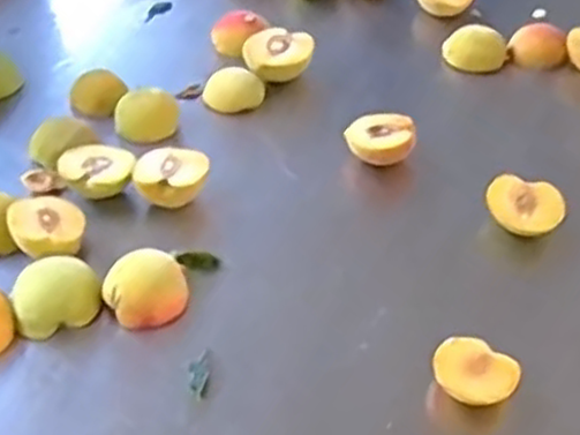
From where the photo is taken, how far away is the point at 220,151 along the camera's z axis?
79.4 cm

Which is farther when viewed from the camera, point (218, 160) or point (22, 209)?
point (218, 160)

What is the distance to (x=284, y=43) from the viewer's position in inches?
33.83

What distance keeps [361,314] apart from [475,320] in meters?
0.085

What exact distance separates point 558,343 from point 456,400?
9.7cm

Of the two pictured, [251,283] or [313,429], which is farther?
[251,283]

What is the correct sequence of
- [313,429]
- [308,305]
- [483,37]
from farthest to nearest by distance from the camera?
1. [483,37]
2. [308,305]
3. [313,429]

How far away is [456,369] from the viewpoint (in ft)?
1.879

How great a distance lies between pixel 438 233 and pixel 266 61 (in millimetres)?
263

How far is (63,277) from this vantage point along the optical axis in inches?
23.89

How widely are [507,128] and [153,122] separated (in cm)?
33.3

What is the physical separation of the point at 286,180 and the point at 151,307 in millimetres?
204

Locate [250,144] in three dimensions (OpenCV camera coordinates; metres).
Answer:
(-0.038, -0.070, 0.798)

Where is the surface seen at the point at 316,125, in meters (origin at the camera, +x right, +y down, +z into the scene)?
(0.026, -0.091, 0.821)

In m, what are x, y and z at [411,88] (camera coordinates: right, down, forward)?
(0.126, -0.135, 0.878)

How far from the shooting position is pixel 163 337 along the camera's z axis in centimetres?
60.7

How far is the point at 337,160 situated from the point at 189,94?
18.9cm

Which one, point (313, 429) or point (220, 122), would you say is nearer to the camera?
point (313, 429)

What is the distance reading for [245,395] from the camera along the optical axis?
1.894 feet

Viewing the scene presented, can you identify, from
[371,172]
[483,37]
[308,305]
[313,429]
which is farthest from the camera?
[483,37]

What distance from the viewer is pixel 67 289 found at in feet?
1.990

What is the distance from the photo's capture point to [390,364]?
603mm

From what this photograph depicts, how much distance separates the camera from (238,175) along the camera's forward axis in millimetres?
766
